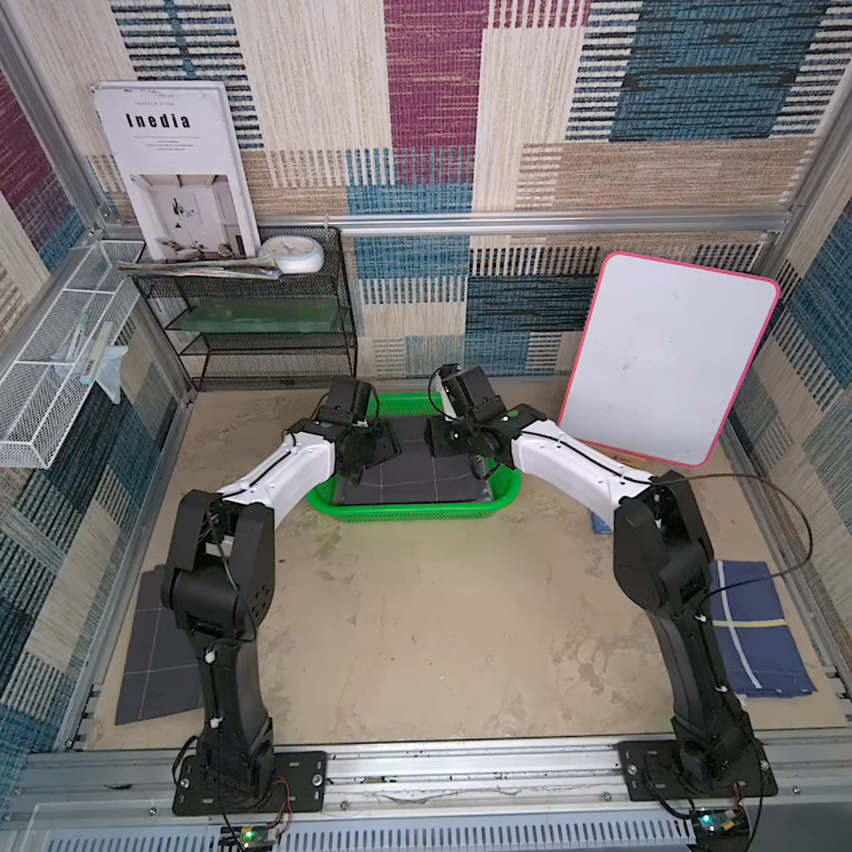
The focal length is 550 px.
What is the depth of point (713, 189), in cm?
93.6
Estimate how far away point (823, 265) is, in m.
0.911
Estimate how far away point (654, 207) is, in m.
0.961
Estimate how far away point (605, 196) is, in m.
0.945
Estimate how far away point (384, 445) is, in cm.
89.2
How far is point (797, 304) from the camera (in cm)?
97.8
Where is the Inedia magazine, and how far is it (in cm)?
(195, 204), 84.6 cm
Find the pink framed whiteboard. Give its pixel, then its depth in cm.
(668, 344), 94.0 cm
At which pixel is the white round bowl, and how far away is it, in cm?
(292, 254), 91.1 cm
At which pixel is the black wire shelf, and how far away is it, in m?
(293, 331), 0.948 m
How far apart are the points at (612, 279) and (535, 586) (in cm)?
53.3
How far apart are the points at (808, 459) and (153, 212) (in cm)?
116.4
